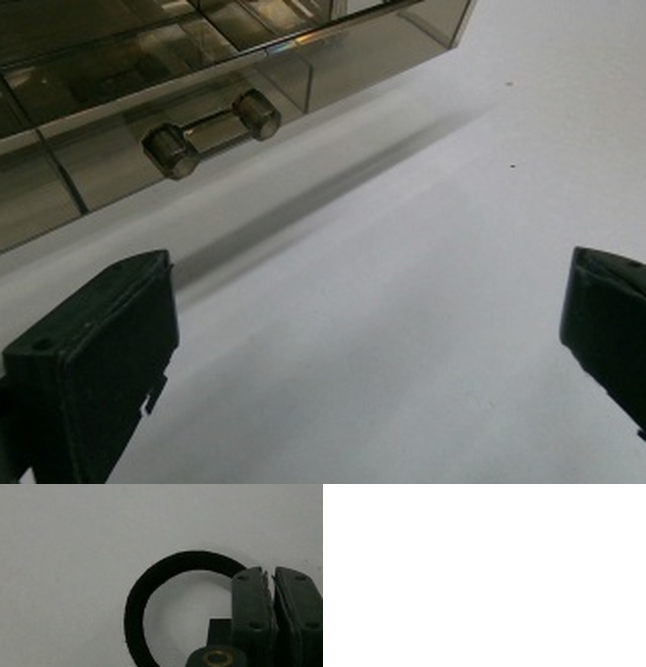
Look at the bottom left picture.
How far is the surface at 21,576 to the surface at 265,484?
4in
Find the distance between the surface at 242,640 and the camera.
3in
How far is the surface at 265,484 from where the picture was taken?
5in
What depth does the camera see the surface at 93,600 at?
5in
Estimate the camera's range to the surface at 224,586.
5in
